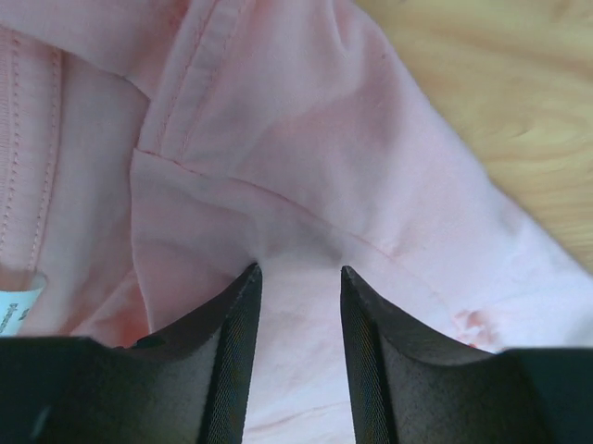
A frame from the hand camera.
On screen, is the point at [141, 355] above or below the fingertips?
Below.
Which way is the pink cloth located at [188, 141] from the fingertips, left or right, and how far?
1.4 in to the left.
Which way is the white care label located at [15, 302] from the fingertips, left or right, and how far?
3.7 in to the left.
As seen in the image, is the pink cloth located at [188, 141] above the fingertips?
Yes.
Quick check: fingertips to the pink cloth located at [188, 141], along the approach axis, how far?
0.5 in.
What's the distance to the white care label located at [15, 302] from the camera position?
4.7 in.
